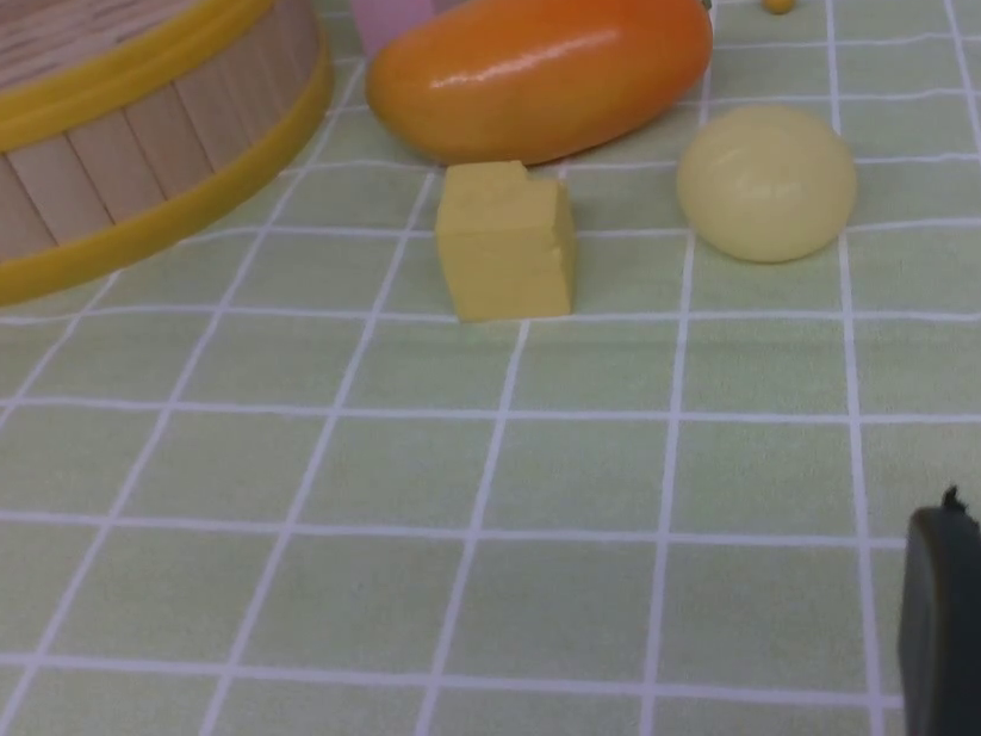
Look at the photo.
(1) Does the yellow bun span less than 7.4 centimetres in width? Answer yes or no.
Solution: yes
(2) Given that the yellow bun won't move, must the basket @ (95, 60) go left or right to reach it?
Solution: right
